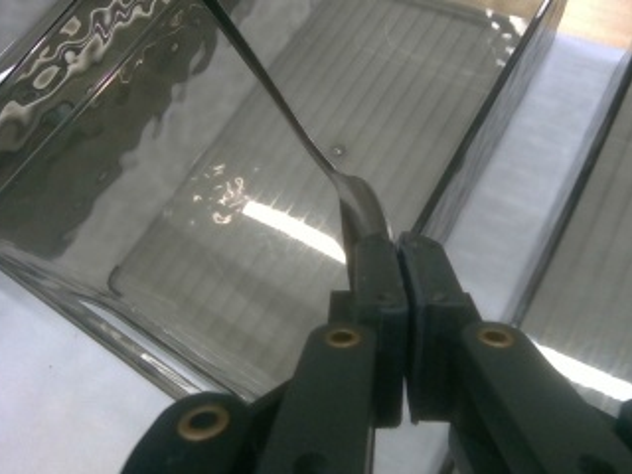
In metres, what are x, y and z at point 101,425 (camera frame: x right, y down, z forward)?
(-0.101, 0.090, 0.215)

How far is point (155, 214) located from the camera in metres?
0.249

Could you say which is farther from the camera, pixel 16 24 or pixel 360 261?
pixel 16 24

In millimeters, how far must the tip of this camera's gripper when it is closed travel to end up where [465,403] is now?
49

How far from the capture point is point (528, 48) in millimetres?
163

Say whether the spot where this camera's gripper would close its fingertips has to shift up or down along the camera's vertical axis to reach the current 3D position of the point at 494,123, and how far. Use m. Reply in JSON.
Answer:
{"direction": "up", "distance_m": 0.056}

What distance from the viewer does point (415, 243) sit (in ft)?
0.322

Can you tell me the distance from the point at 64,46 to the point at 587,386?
0.932ft

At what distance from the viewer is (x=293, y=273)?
0.219 m

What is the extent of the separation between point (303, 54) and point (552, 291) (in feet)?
0.659

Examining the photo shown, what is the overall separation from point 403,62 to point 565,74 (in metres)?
0.092

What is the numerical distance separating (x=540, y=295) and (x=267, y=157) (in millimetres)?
161

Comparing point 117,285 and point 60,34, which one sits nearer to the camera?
point 60,34

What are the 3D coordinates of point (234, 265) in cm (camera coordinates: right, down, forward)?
(-4.2, 1.5, 22.9)

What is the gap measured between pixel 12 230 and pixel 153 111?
0.080 metres

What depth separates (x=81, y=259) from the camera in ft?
0.728

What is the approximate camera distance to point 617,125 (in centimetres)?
21.0

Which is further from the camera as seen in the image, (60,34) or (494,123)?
(60,34)

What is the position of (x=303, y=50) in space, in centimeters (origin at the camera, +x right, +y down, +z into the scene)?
(-0.7, -11.8, 27.3)

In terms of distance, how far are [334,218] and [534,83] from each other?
13.6cm

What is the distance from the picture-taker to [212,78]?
0.792 feet

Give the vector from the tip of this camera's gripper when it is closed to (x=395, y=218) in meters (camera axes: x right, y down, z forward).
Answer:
(0.022, -0.016, 0.107)

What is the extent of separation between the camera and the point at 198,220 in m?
0.244

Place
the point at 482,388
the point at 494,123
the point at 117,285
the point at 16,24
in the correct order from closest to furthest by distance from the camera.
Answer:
the point at 482,388 < the point at 494,123 < the point at 117,285 < the point at 16,24

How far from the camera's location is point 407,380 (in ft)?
0.258

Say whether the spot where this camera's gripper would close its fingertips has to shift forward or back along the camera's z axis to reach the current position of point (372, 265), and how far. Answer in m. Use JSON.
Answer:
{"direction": "back", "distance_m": 0.022}

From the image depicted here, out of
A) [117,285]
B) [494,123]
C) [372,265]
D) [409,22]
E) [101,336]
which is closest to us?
[372,265]
